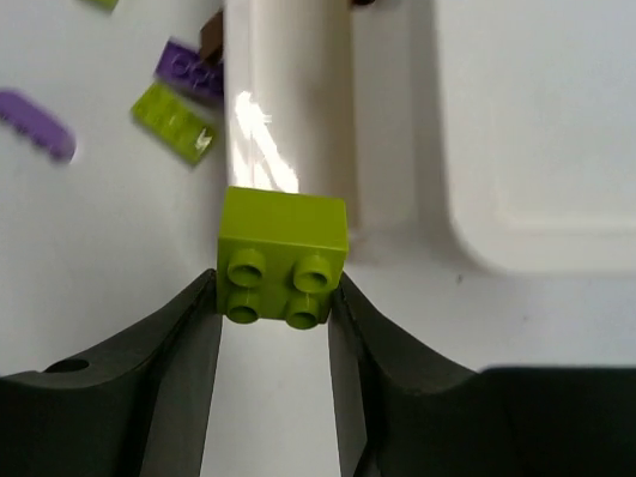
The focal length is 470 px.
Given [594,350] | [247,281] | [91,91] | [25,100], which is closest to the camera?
[247,281]

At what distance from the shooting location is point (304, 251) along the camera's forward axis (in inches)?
4.90

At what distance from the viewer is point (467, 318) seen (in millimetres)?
424

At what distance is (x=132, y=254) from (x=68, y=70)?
0.515 feet

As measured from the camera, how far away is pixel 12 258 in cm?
34.7

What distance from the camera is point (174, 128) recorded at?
0.360 meters

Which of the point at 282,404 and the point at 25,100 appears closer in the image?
the point at 25,100

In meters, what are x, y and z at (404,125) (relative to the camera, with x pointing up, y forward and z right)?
(0.045, 0.186, 0.034)

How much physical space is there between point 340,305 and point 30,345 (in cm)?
33.0

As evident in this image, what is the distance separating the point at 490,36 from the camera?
168mm

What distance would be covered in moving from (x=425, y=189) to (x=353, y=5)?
0.108m

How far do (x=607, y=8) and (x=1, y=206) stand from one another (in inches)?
15.60

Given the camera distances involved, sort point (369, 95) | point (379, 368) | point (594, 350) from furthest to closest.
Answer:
point (594, 350) > point (369, 95) > point (379, 368)

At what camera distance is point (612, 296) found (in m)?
0.456

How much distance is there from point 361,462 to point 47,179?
363 mm

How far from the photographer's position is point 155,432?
72 millimetres

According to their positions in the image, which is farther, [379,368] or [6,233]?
[6,233]

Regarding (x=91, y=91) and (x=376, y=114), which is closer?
(x=376, y=114)

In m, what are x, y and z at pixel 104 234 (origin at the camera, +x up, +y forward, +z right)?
(0.003, 0.362, -0.169)

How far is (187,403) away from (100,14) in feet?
1.248

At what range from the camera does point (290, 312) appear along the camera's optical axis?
0.137 meters

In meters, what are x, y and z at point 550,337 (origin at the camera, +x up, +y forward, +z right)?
(-0.091, 0.440, 0.213)

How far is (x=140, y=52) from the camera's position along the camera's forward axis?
0.375 m
